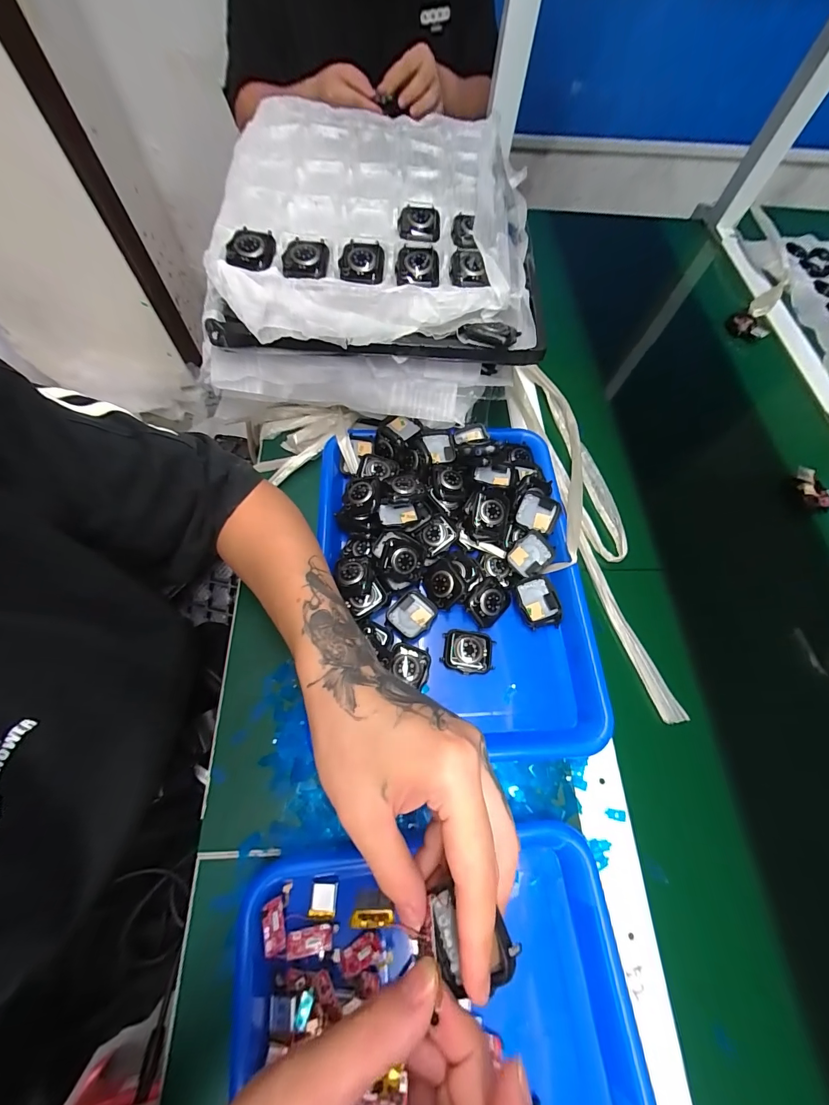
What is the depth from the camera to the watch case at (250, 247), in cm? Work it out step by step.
Edges: (225, 250), (275, 250)
True span parallel to the image plane ≈ 4.5 cm
Apparent span = 275 - 225 = 50 px
Focal length ≈ 390 px
Distance = focal length · true span / apparent span = 390 · 4.5 / 50 = 35.1 cm
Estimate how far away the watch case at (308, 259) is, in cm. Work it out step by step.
Edges: (281, 257), (329, 257)
True span parallel to the image plane ≈ 4.4 cm
Apparent span = 329 - 281 = 48 px
Distance = focal length · true span / apparent span = 390 · 4.4 / 48 = 35.8 cm
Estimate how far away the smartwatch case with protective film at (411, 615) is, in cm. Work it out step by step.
Edges: (428, 600), (397, 631)
True span parallel to the image plane ≈ 4.2 cm
Apparent span = √((428 - 397)² + (631 - 600)²) = 44 px
Distance = focal length · true span / apparent span = 390 · 4.2 / 44 = 37.2 cm
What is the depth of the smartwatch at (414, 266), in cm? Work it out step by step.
Edges: (395, 266), (439, 266)
True span parallel to the image plane ≈ 4.0 cm
Apparent span = 439 - 395 = 44 px
Distance = focal length · true span / apparent span = 390 · 4.0 / 44 = 35.5 cm
